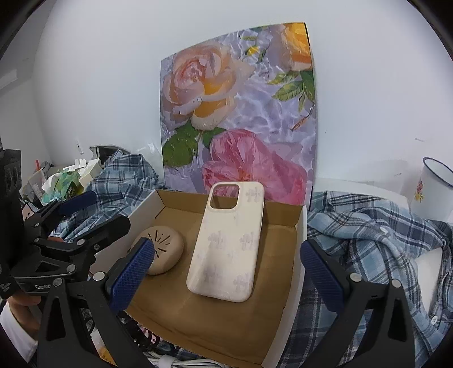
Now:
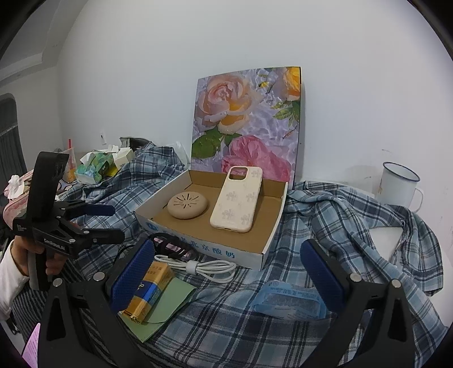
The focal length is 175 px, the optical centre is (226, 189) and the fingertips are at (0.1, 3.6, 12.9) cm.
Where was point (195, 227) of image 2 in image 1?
[169, 289]
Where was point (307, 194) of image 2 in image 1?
[335, 221]
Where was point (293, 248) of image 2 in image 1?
[317, 325]
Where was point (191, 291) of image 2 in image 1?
out of view
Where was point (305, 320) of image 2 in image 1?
out of view
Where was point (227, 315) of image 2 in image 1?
out of view
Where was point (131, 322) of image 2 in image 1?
out of view
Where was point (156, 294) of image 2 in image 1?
out of view
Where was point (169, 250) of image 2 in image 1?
[139, 333]
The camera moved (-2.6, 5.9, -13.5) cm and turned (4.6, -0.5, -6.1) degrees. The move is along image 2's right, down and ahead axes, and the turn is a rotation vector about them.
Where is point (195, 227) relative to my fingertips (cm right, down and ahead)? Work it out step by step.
Match in image 1: (169, 289)
Lens distortion: too large to triangulate
Depth by eye ~ 30.2 cm
Right of the camera ~ -5.5 cm
Down from the camera ~ 6.7 cm
Offset = (right, down, depth) - fingertips = (-5.5, 6.7, 30.2) - (0.1, 3.6, 12.9) = (-5.6, 3.1, 17.3) cm
Would closing now pinch that exact spot? no
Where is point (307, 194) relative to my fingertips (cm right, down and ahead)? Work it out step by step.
Match in image 1: (335, 221)
Lens distortion: too large to triangulate
Depth by eye ~ 31.4 cm
Right of the camera ~ 15.9 cm
Down from the camera ~ 1.1 cm
Offset = (right, down, depth) - fingertips = (15.9, 1.1, 31.4) - (0.1, 3.6, 12.9) = (15.8, -2.5, 18.5) cm
Would closing now pinch that exact spot? no
